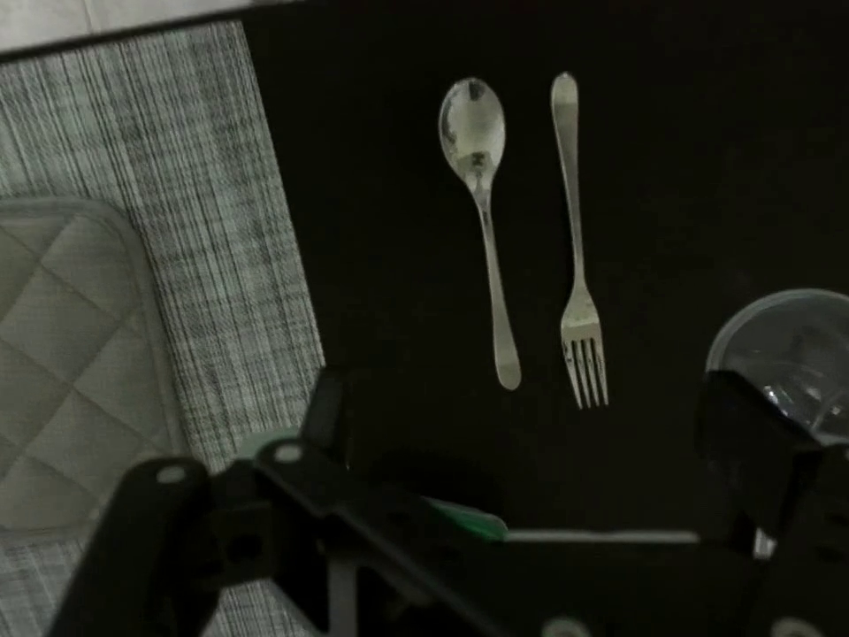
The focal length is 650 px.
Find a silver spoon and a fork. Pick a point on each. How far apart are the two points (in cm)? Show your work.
Silver spoon: at (472, 125), depth ≈ 33.2 cm
Fork: at (583, 346), depth ≈ 37.2 cm
Gap across the image ≈ 13.3 cm
Depth gap = 37.2 - 33.2 = 4.0 cm
Total distance = √(gap across the image² + depth gap²) = √(13.3² + 4.0²) = 13.9 cm
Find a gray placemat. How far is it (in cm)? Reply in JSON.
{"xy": [123, 125], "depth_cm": 33.5}
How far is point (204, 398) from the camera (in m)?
0.387
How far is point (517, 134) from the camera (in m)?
0.337
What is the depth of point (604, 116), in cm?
33.4
